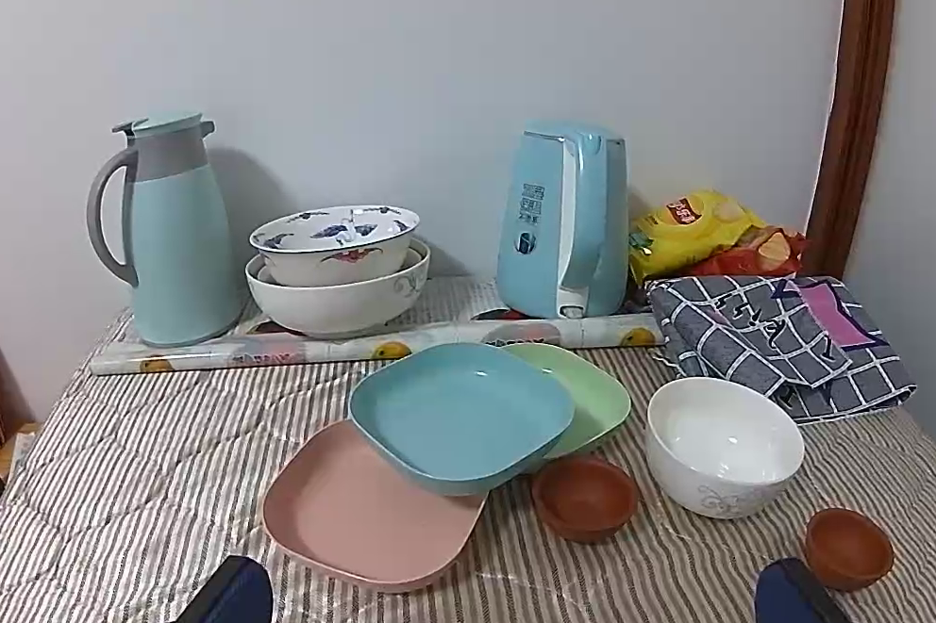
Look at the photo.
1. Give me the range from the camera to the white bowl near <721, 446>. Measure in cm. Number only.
44.2
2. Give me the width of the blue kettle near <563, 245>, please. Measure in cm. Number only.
13.2
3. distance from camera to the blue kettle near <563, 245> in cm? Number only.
55.9
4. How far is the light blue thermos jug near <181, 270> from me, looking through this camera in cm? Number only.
51.3
